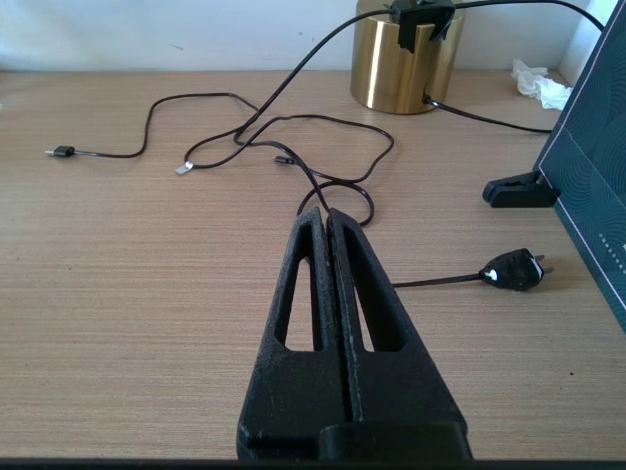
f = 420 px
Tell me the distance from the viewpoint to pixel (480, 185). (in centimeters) 43 cm
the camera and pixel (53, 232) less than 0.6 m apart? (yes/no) yes
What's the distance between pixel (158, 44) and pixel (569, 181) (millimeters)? 507 mm
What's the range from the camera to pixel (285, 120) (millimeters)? 499 mm
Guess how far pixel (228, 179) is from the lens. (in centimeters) 42 cm
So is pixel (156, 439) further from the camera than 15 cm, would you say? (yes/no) yes
